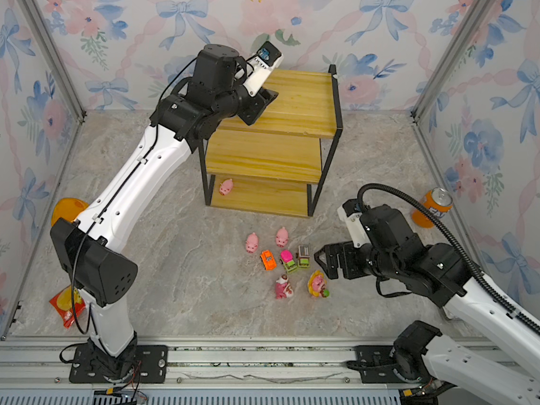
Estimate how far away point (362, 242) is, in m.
0.690
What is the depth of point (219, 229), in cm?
95.8
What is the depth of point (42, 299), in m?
0.843
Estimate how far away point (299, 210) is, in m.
0.979
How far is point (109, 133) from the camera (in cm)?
117.5
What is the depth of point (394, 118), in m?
1.209
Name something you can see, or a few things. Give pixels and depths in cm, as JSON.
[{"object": "pink figure toy", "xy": [283, 290], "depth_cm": 81.7}, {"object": "pink yellow doll toy", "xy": [317, 284], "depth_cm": 81.7}, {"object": "green pink toy truck", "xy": [286, 256], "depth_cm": 87.8}, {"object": "orange toy car", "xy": [269, 262], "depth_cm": 87.7}, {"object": "pink pig toy on shelf", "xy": [224, 188], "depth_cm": 99.7}]
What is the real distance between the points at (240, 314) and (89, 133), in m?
0.743
